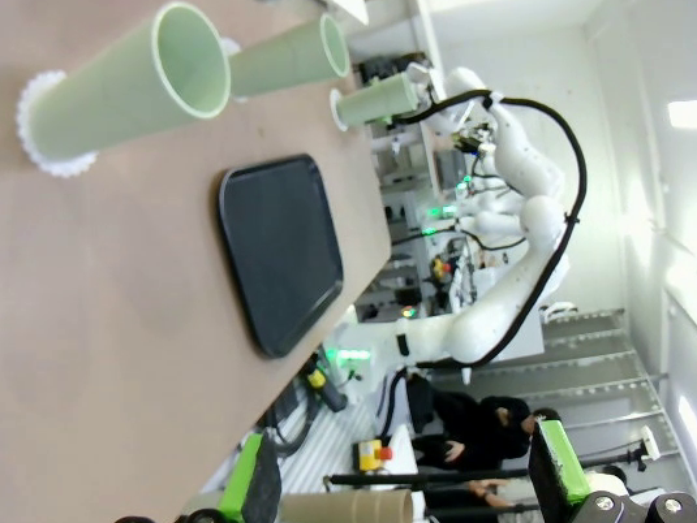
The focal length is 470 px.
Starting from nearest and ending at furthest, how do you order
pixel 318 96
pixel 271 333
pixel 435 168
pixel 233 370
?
pixel 233 370, pixel 271 333, pixel 318 96, pixel 435 168

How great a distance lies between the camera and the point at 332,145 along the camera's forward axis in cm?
98.0

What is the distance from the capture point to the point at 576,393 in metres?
4.190

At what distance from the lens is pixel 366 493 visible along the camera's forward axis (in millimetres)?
790

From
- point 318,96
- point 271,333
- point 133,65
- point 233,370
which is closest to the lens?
point 133,65

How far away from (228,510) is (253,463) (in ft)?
0.057

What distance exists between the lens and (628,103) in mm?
3892

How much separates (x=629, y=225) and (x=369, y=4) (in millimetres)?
3473

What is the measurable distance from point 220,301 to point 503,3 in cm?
411.5

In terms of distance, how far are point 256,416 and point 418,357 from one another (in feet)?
2.085

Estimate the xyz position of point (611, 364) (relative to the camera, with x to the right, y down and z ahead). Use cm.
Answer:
(282.6, 110.5, 448.6)

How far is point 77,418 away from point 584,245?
5585mm

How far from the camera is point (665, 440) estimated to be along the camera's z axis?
129.13 inches

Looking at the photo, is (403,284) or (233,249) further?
(403,284)

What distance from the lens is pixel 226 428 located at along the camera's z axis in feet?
1.697

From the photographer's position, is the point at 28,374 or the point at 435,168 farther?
the point at 435,168

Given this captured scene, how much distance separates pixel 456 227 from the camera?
2.535m

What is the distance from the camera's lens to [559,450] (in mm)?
109

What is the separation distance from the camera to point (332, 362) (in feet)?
3.714

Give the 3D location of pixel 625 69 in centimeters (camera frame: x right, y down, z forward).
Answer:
(261.5, -185.7, 372.4)

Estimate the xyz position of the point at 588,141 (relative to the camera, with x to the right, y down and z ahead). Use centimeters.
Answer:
(268.3, -137.8, 476.8)

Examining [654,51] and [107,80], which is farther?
[654,51]

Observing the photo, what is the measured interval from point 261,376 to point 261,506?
514 millimetres
